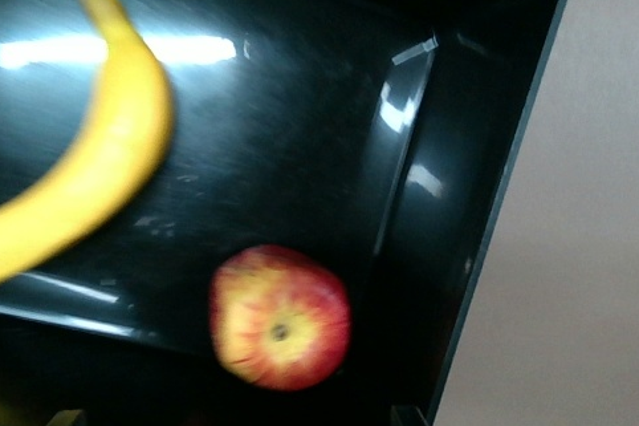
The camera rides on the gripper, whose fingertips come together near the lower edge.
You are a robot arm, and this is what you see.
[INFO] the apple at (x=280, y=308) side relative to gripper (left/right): right
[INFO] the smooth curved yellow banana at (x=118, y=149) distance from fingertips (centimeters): 14.7
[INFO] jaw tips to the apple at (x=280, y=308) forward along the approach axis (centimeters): 8.0
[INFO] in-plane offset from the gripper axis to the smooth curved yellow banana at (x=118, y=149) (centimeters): left: 6.6, then up: 9.1
